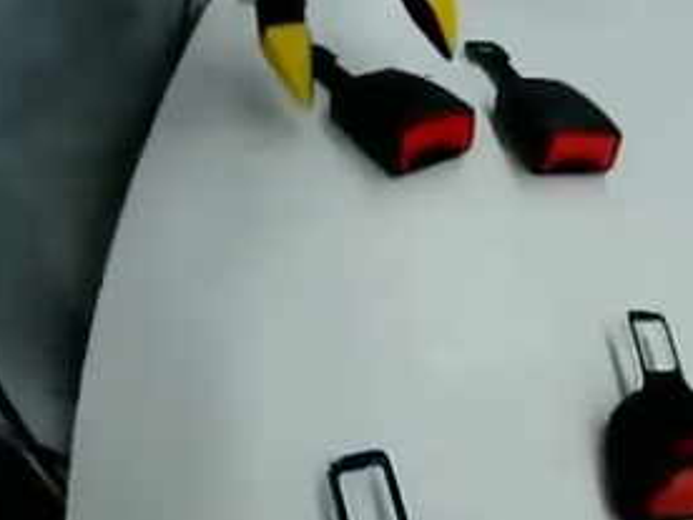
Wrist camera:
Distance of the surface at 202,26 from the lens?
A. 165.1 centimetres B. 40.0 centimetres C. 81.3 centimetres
B. 40.0 centimetres
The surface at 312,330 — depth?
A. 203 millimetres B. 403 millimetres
A. 203 millimetres
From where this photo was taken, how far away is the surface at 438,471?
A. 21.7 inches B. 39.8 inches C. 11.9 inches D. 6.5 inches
D. 6.5 inches
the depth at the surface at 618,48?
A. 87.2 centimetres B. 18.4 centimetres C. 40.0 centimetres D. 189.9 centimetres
C. 40.0 centimetres
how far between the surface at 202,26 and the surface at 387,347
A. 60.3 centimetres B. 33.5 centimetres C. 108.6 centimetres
B. 33.5 centimetres
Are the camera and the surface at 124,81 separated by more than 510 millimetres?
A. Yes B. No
B. No
